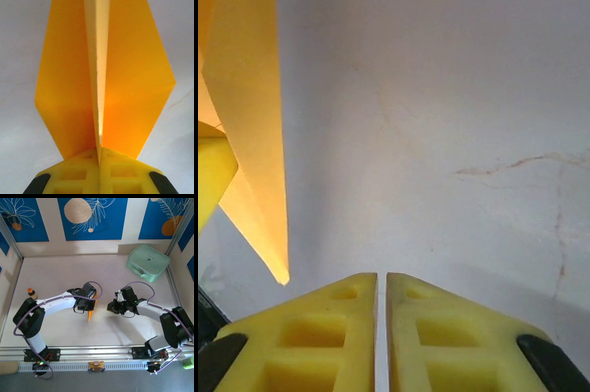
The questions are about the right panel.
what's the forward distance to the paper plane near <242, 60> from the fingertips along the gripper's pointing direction Around 6.8 centimeters forward.
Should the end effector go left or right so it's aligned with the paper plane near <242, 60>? Left for the paper plane near <242, 60>.
